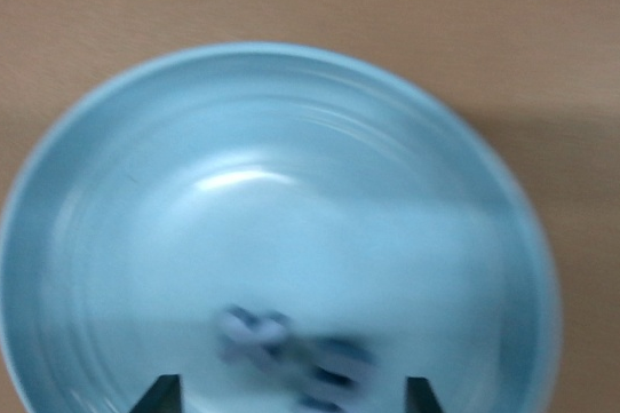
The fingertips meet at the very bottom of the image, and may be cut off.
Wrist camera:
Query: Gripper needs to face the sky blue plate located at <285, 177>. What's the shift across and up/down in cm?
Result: left by 0.3 cm, up by 8.5 cm
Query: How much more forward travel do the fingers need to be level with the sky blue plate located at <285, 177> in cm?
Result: 0.7 cm
